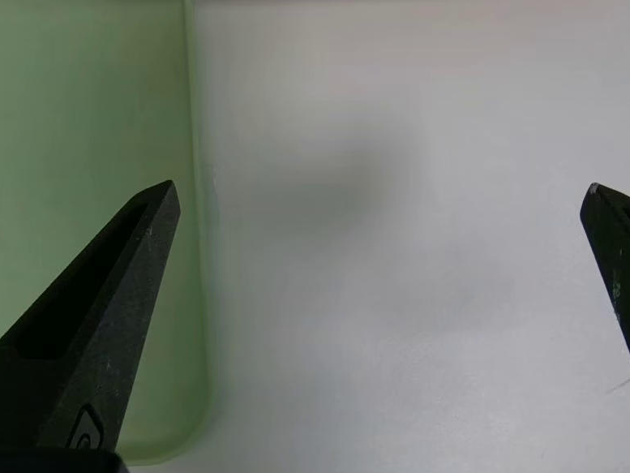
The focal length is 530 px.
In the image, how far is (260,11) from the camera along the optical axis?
268 mm

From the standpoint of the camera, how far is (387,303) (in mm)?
258

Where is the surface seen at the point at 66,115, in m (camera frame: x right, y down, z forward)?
(-0.126, -0.061, 0.269)

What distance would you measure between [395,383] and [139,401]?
0.125 m

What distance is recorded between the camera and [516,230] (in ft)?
0.840

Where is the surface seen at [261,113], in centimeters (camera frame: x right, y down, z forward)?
(-2.7, -6.2, 26.5)

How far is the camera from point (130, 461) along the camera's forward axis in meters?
0.257

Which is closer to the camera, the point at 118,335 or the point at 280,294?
the point at 118,335

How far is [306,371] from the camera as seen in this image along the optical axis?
0.259m

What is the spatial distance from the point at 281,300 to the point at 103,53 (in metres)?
0.156

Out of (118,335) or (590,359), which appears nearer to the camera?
(118,335)

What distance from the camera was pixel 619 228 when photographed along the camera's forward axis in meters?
0.098

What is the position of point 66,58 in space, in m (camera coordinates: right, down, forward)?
(-0.127, -0.092, 0.270)

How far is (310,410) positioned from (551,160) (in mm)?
172

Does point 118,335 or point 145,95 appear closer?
point 118,335

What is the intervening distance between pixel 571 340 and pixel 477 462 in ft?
0.245

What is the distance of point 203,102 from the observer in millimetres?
267

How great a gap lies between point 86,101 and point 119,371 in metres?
0.219

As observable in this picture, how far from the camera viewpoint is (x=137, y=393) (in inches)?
10.31

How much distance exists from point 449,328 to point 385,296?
3.5 cm

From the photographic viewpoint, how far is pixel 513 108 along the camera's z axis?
259mm
